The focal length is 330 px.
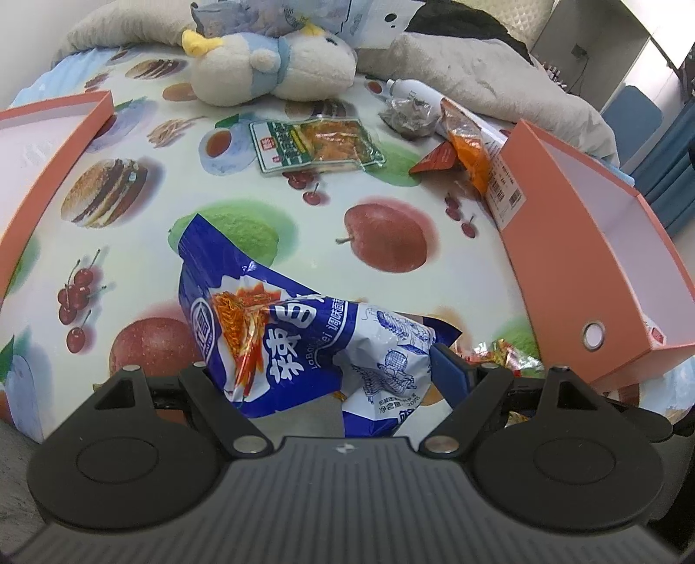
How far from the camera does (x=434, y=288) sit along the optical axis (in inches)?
11.32

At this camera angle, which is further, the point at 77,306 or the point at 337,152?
the point at 337,152

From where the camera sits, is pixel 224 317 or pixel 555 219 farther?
pixel 555 219

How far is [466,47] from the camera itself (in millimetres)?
610

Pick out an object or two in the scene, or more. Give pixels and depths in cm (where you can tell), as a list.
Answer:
- small grey crumpled pack (408,115): 41.2 cm
- green-labelled packet (313,145): 34.6 cm
- orange lid (48,143)
- orange snack bag (467,150): 34.4 cm
- plush toy (269,72): 33.2 cm

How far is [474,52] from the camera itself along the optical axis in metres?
0.611

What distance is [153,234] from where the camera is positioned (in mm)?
237

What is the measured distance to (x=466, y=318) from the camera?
278 millimetres

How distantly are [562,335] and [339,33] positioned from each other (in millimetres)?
476

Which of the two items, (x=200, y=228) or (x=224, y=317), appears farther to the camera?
(x=200, y=228)

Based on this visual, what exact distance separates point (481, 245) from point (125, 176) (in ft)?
1.270

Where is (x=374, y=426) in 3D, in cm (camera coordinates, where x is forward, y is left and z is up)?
(13.3, -1.2, -6.9)

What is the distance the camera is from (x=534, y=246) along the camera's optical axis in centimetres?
30.6

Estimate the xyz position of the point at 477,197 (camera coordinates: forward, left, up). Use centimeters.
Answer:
(40.1, -17.2, 10.0)

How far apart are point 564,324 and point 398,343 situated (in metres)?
0.211

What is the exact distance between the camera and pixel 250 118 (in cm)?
36.5

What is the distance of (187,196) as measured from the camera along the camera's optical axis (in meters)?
0.269

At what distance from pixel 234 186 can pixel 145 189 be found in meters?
0.090
